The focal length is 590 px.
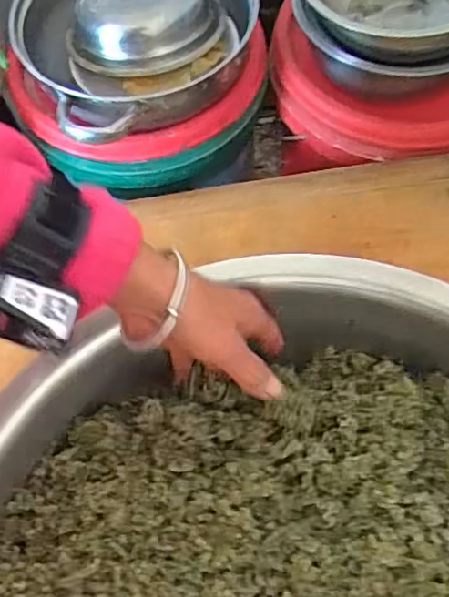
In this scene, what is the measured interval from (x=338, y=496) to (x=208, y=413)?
111 mm

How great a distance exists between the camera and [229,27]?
25.87 inches

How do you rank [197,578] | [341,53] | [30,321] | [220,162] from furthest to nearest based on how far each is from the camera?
1. [220,162]
2. [341,53]
3. [197,578]
4. [30,321]

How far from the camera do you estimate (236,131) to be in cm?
67.0

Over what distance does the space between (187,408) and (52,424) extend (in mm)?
119

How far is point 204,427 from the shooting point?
1.436 feet

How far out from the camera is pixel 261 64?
0.668m

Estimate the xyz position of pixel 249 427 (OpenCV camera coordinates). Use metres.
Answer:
(0.018, 0.095, 0.441)

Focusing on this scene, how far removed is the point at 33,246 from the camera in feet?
1.040

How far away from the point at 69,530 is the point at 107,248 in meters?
0.198

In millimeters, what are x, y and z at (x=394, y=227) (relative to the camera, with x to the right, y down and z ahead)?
(171, -72, 593)

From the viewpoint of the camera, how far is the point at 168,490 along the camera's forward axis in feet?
1.324

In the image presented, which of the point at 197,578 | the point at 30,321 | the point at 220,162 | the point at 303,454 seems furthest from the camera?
the point at 220,162

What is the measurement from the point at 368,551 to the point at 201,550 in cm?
10.4

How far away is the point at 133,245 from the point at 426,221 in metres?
0.366

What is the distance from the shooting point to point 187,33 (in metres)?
0.606

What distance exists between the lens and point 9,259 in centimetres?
31.2

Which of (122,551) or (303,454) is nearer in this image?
(122,551)

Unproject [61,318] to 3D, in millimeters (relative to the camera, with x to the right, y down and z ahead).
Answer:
(-84, 10, 308)

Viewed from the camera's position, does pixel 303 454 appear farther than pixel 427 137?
No

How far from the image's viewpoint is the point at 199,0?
639mm

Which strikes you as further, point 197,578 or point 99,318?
point 99,318

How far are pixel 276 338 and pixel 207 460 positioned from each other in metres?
0.102
